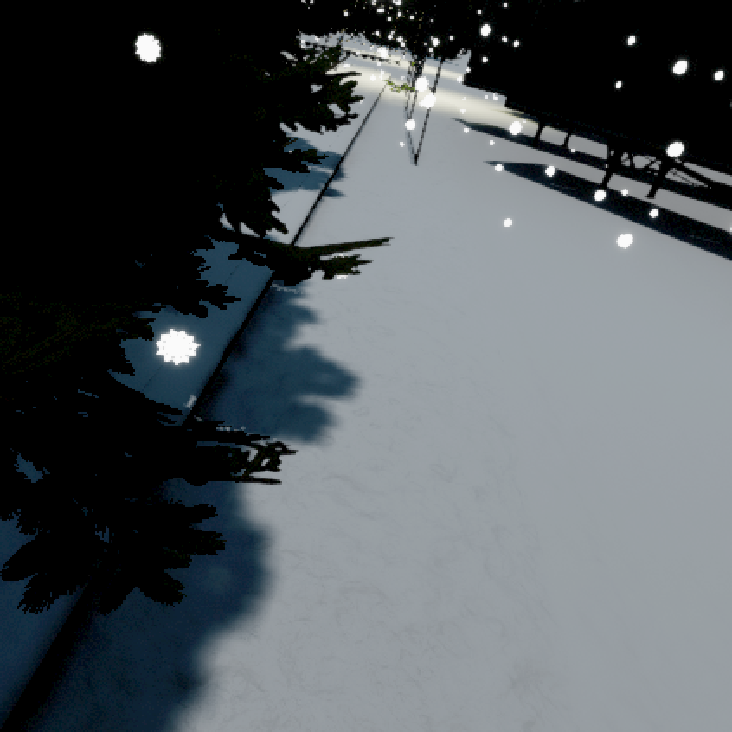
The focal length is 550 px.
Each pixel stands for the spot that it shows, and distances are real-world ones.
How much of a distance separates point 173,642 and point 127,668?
222 millimetres

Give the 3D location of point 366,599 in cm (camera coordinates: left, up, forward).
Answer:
(1, -123, 281)

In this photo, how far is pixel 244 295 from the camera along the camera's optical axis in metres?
5.19

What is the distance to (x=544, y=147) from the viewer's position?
69.3 ft

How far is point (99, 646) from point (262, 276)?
13.2 feet

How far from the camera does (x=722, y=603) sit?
3569mm

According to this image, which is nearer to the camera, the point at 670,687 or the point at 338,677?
the point at 338,677

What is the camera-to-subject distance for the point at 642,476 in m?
4.59

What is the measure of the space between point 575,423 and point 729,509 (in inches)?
50.5

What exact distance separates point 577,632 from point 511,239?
25.6 ft

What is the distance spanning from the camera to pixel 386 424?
4213 mm

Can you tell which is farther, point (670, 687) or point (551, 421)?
point (551, 421)

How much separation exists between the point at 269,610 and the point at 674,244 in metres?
12.0

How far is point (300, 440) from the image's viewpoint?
12.5 feet

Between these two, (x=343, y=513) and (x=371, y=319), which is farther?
(x=371, y=319)

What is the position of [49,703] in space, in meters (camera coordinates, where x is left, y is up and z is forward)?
(1.29, -1.37, 2.00)

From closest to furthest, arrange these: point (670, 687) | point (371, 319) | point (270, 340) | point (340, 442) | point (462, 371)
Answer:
point (670, 687) < point (340, 442) < point (270, 340) < point (462, 371) < point (371, 319)

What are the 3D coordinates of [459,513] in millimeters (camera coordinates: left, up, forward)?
(-595, -968, 3603)

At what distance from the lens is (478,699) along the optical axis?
251cm

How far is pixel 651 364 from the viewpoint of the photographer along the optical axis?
21.7 feet

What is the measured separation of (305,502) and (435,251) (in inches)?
221

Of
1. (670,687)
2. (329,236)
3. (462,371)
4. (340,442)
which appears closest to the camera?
(670,687)

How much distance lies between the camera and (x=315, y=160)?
18.1ft
